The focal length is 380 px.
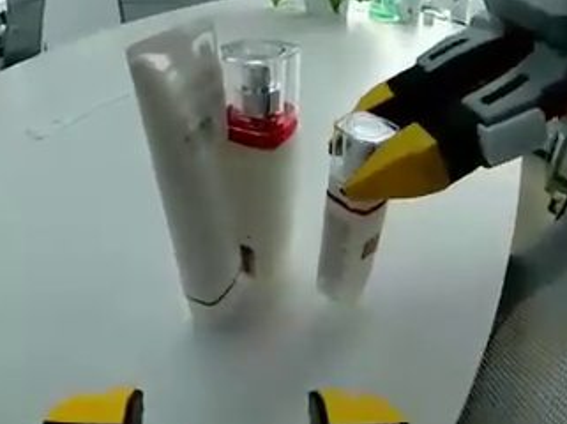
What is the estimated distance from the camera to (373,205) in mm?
188

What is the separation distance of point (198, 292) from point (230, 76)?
0.406 feet

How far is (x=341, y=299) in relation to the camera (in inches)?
9.44

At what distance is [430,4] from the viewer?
49.45 inches

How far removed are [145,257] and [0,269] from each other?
0.143 m

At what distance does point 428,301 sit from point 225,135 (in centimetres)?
19.5

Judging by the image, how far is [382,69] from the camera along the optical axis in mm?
667

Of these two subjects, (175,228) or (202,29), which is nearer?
(202,29)

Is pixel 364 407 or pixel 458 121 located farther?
pixel 458 121

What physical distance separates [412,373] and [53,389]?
9.34 inches

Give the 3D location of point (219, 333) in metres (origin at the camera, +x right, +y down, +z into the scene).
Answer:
(-0.041, 0.081, 0.239)

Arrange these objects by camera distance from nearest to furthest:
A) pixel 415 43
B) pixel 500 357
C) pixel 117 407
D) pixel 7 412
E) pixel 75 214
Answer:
pixel 117 407 < pixel 7 412 < pixel 500 357 < pixel 75 214 < pixel 415 43

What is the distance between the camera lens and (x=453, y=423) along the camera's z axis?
0.191 meters

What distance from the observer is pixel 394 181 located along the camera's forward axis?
156mm

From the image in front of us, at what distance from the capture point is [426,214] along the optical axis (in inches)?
13.48

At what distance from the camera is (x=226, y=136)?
183 millimetres

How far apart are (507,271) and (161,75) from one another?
32.1 centimetres

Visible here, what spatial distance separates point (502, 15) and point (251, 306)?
0.804ft

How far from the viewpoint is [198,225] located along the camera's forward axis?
0.597 feet

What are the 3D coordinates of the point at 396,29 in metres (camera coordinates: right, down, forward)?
(0.362, -0.551, 1.006)

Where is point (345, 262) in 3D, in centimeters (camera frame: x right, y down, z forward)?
(3.6, 2.9, 21.4)

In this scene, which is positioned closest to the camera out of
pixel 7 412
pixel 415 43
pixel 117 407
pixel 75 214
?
pixel 117 407

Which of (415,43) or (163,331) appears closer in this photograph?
(163,331)
